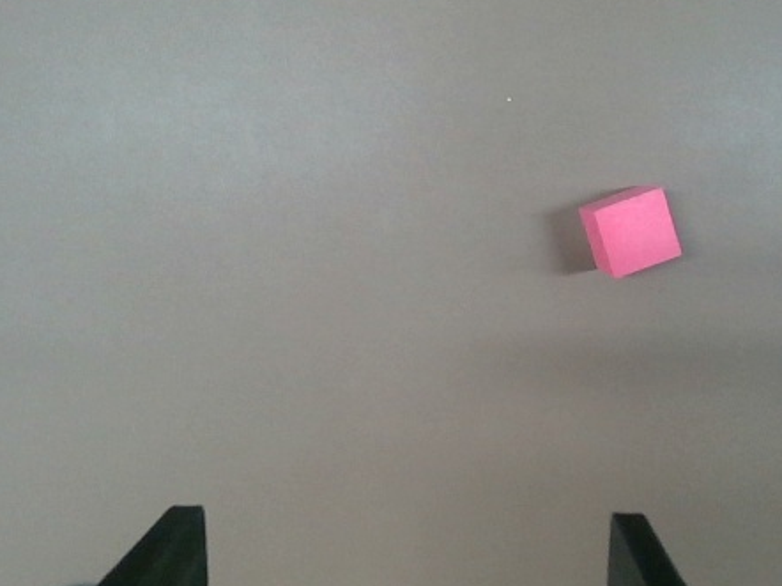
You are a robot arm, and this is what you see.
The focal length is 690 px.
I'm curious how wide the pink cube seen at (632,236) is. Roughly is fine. about 7 centimeters
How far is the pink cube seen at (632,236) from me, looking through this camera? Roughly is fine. about 56 centimeters
